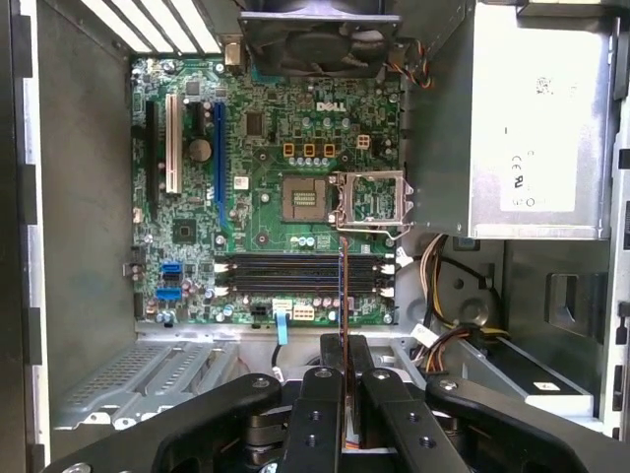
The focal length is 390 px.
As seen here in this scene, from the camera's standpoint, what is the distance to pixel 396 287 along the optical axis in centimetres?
37.8

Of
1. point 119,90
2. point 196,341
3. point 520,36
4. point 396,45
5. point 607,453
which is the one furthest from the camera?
point 196,341

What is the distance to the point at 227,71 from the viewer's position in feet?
1.153

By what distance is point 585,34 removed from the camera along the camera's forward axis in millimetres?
214

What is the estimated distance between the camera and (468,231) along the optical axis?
221 millimetres

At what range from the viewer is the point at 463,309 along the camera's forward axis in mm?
381

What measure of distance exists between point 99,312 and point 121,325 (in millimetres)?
40

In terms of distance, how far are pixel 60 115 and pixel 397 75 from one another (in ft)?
0.889

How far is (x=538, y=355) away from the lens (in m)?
0.302

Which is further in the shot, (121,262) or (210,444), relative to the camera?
(121,262)

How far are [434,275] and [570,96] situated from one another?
0.191 meters

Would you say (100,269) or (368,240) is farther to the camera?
(368,240)

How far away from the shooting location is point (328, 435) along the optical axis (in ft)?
0.273

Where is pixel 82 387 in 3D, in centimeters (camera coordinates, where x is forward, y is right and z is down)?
(27.4, -16.6, 10.4)

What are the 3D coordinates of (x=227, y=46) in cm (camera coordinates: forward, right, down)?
(32.6, -7.4, -16.4)

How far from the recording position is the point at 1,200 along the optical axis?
0.667ft

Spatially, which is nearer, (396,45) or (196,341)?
(396,45)

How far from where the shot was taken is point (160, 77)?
0.351 metres

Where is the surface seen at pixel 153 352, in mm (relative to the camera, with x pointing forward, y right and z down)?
(345, -145, 99)

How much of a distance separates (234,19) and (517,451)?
30.5 cm

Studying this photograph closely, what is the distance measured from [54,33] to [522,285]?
0.405 m

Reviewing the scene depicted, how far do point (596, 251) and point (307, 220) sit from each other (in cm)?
21.8

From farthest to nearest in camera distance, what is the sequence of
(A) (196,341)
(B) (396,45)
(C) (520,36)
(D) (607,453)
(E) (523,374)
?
(A) (196,341) > (B) (396,45) > (E) (523,374) > (C) (520,36) > (D) (607,453)
